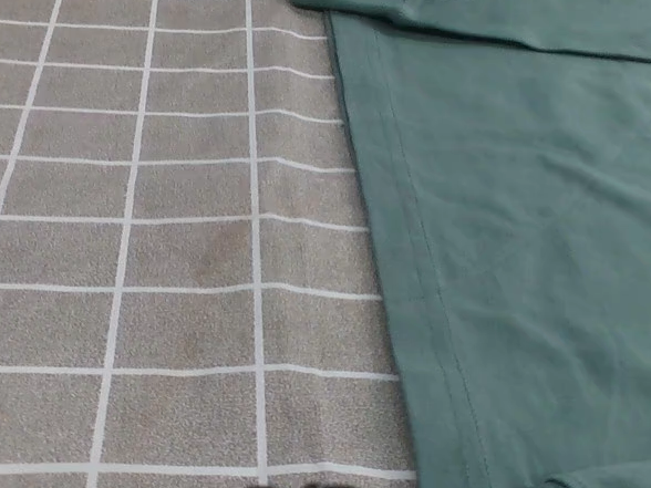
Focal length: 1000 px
Along the viewing direction, how far away is the surface at 110,408?
Options: 29 cm | 60 cm
29 cm
At what distance from the camera does the surface at 159,45 appear?
Options: 31 cm | 13 cm | 48 cm | 20 cm
48 cm
At what distance from the camera does the surface at 476,359 appear?
Options: 57 cm | 33 cm
33 cm
Find the distance between the surface at 566,328 and the camera.
Options: 314 cm | 34 cm | 150 cm | 72 cm
34 cm
Which would the camera see as farther away: the surface at 141,147 or the surface at 330,424?
Options: the surface at 330,424 | the surface at 141,147
the surface at 141,147
